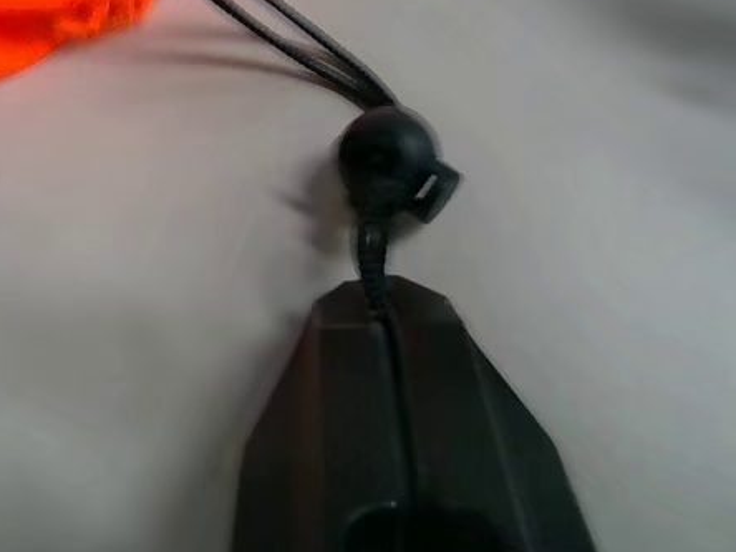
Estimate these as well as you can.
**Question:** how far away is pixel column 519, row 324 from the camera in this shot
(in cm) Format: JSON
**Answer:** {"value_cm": 10.2}

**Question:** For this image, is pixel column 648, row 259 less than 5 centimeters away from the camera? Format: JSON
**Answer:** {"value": false}

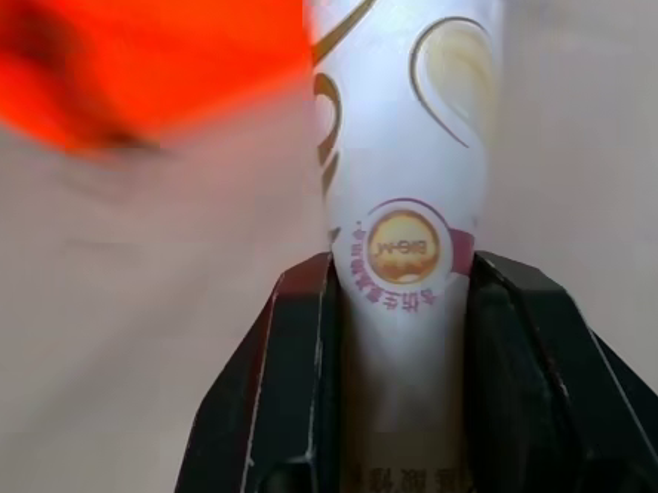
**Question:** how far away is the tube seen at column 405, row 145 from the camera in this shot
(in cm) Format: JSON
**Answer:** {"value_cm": 7.6}

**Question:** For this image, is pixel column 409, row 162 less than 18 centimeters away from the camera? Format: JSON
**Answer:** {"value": true}

